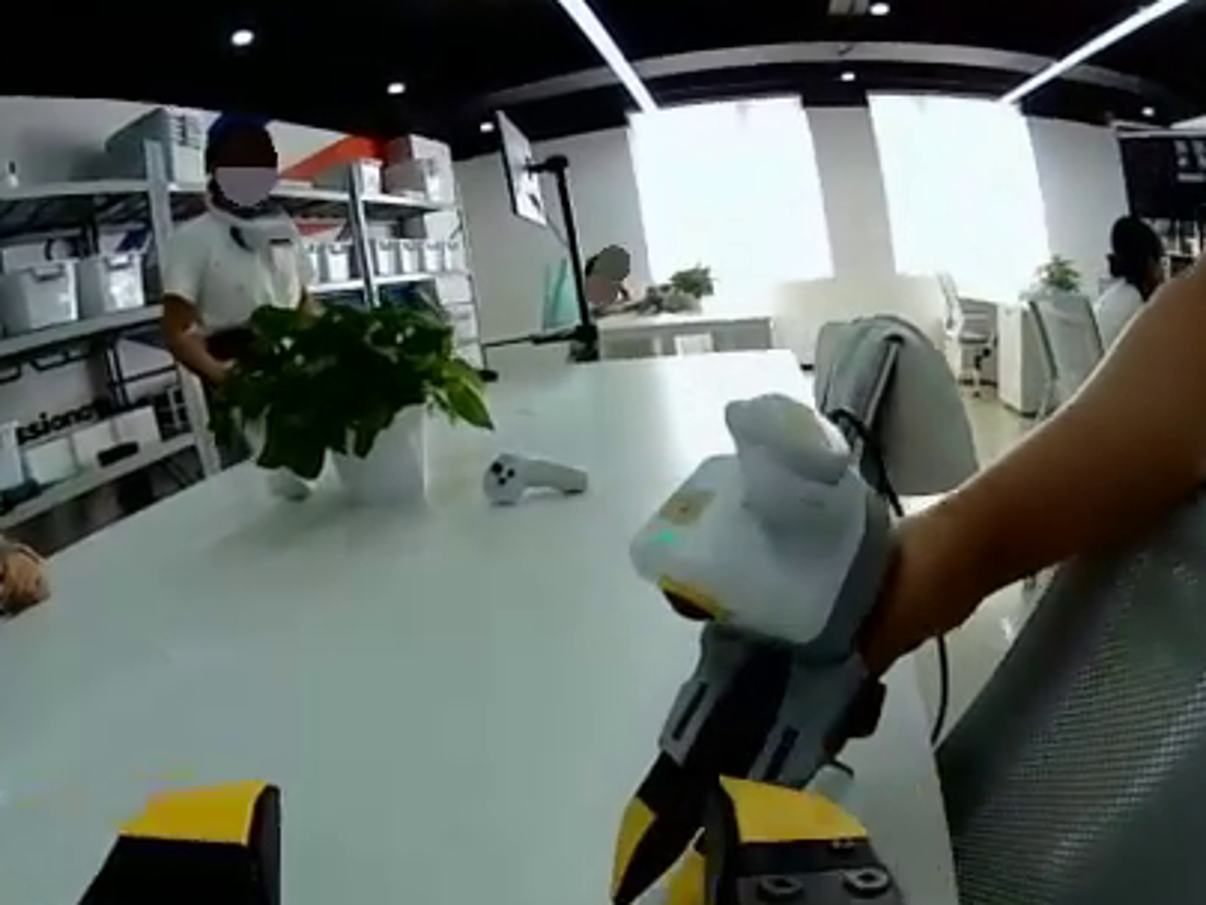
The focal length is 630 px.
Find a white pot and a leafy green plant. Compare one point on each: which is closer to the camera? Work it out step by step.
White pot: at (392, 479), depth ≈ 84.6 cm
Leafy green plant: at (326, 380), depth ≈ 76.5 cm
Comparison: 76.5 < 84.6
Closer to the camera: leafy green plant
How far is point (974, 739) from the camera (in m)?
0.255
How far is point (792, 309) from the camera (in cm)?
495.1
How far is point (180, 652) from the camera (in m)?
0.522
